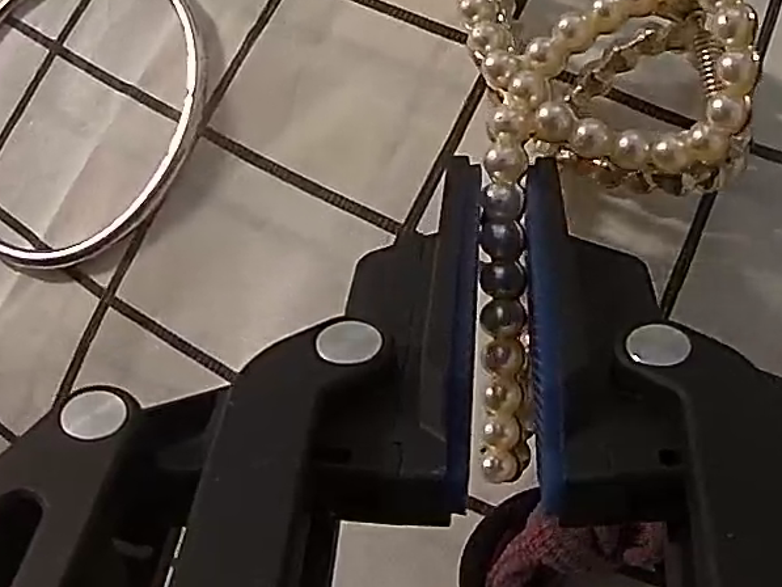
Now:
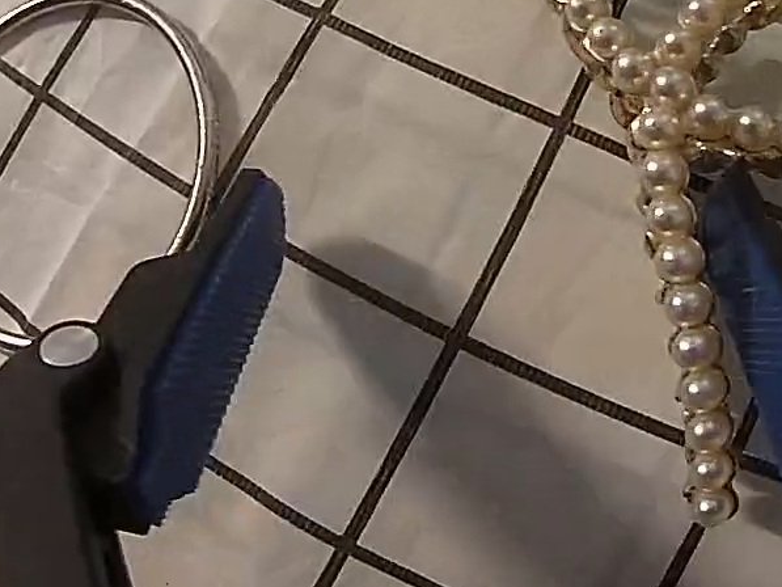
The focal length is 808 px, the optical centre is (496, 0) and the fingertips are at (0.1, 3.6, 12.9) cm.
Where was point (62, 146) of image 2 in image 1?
[72, 89]
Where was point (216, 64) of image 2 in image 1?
[205, 13]
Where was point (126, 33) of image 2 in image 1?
out of view
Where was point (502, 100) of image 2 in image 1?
[446, 32]
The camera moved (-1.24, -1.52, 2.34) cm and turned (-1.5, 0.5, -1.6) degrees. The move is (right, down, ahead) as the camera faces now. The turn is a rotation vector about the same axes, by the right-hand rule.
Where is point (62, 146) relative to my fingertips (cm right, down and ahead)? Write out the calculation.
Same point in image 1: (72, 89)
Lens distortion: too large to triangulate
Depth ≈ 13.8 cm
Right of the camera ≈ -8.4 cm
Down from the camera ≈ 2.8 cm
Offset = (right, down, depth) - fingertips = (-8.4, 2.8, 13.8) - (0.1, 3.6, 12.9) = (-8.5, -0.8, 0.9) cm
Would closing now pinch that exact spot? no
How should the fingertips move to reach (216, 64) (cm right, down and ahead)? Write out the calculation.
Same point in image 1: (205, 13)
Lens distortion: small
With the camera's turn undone = (205, 13) rotated by (1.5, -0.5, 1.6) degrees = (197, -16)
Parallax in y = -16 - 64 = -80 px
Pixels from centre = -16 - 0 = -16 px
Depth = (focal length · move down - pixels from centre · move ahead) / parallax = (808 · (-1.52) - (-16) · 2.34) / (-80) = (-1228.16 - (-37.44)) / (-80) = -1190.72 / (-80) = 14.9 cm
Right of the camera ≈ -5.4 cm
Down from the camera ≈ 1.2 cm
Offset = (right, down, depth) - fingertips = (-5.4, 1.2, 14.9) - (0.1, 3.6, 12.9) = (-5.5, -2.4, 2.0) cm
Would closing now pinch that exact spot? no
